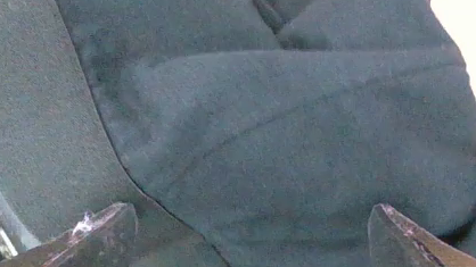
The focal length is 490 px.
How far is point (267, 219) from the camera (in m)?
0.151
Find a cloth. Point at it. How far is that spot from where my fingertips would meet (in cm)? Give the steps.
Where the fingertips would meet: at (251, 217), depth ≈ 14.9 cm
Cloth: at (273, 65), depth ≈ 14.5 cm
Forward = object depth - fingertip depth = 14.5 - 14.9 = -0.4 cm
Right of the fingertips ≈ 0.7 cm
Down from the fingertips ≈ -4.5 cm
Distance = √(forward² + right² + down²) = √((-0.4)² + 0.7² + (-4.5)²) = 4.6 cm
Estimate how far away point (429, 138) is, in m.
0.151
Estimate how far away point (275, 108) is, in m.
0.144
